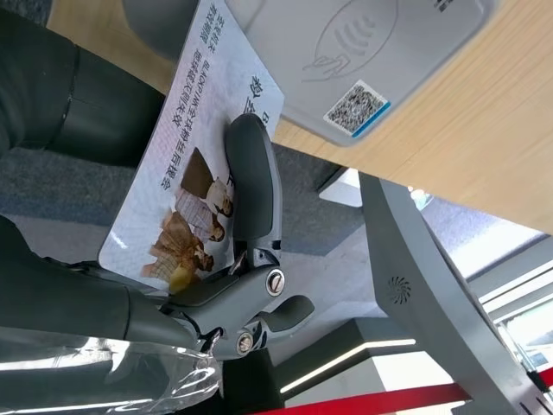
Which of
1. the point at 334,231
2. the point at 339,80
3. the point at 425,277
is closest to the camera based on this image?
the point at 339,80

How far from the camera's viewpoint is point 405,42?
0.480 ft

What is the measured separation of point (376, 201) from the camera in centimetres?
131.5

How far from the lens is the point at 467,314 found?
3.716 ft

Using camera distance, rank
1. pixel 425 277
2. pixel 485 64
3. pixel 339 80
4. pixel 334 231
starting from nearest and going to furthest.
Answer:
pixel 339 80
pixel 485 64
pixel 425 277
pixel 334 231

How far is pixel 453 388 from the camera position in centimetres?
103.2

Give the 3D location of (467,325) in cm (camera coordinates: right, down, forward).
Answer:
(53.3, 33.3, 108.3)

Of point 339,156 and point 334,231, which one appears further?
point 334,231

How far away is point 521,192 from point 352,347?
2.74 m

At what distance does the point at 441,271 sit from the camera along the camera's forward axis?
4.014 feet

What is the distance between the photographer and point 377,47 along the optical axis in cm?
14.5

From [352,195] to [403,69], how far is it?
4.643 ft

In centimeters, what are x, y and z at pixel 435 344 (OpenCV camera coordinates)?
(44.3, 38.6, 107.6)

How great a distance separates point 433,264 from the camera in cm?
122.1

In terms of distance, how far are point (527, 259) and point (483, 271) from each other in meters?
0.28

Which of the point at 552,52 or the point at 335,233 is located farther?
the point at 335,233

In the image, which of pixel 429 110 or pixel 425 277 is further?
pixel 425 277

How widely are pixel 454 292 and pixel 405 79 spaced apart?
1.18 m

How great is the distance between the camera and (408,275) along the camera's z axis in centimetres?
117.5

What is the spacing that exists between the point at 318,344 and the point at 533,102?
3048mm

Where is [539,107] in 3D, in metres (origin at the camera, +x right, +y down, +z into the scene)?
(0.170, -0.065, 0.255)

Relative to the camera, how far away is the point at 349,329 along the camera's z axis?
289.3 centimetres
